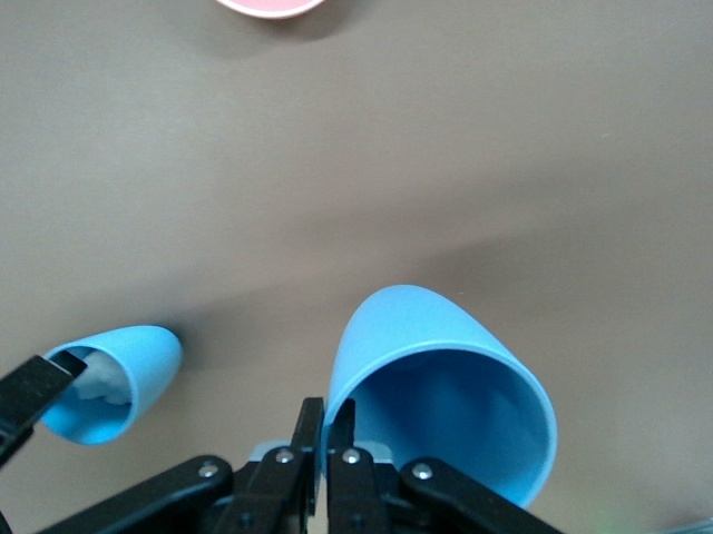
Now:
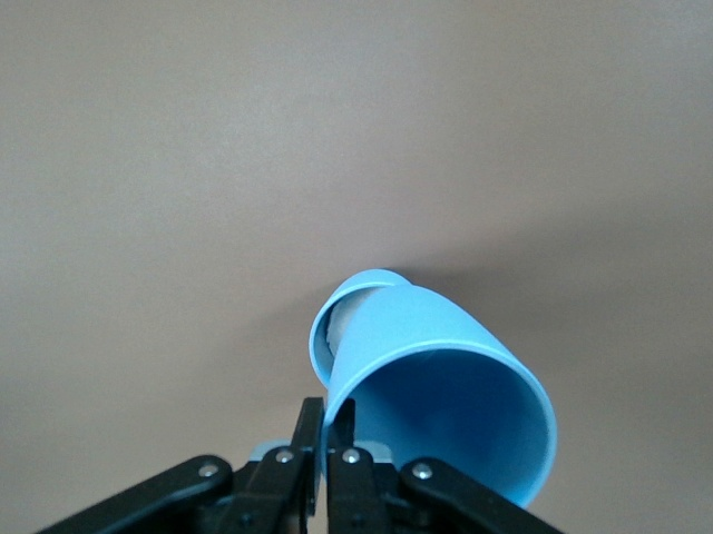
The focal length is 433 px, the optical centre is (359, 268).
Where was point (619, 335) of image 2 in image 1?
hidden
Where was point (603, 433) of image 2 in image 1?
hidden
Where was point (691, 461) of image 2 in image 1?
hidden
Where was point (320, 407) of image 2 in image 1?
on the gripper
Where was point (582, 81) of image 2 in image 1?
[317, 181]
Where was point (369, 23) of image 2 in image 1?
[131, 124]
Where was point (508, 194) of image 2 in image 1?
[262, 268]
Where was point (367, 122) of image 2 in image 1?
[136, 207]
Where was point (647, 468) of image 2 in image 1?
hidden
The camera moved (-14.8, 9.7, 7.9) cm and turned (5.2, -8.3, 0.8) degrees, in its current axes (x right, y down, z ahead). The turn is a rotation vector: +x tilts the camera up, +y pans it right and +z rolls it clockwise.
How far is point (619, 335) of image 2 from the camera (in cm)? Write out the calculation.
In image 1: hidden, so can't triangulate
Estimated depth ≈ 35.3 cm
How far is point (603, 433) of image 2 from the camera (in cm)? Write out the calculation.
In image 1: hidden, so can't triangulate
Estimated depth ≈ 36.9 cm
